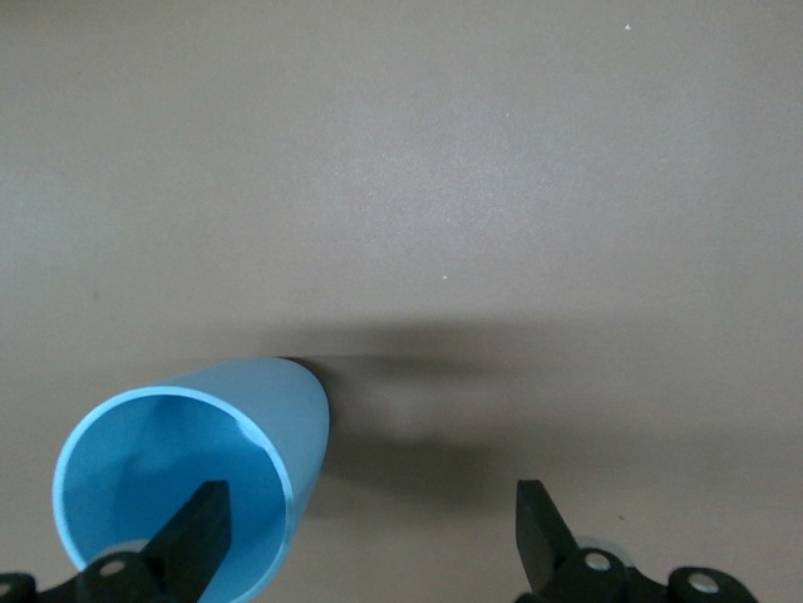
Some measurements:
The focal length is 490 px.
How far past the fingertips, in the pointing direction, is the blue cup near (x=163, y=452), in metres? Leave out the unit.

0.045

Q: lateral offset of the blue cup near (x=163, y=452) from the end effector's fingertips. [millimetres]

left by 95

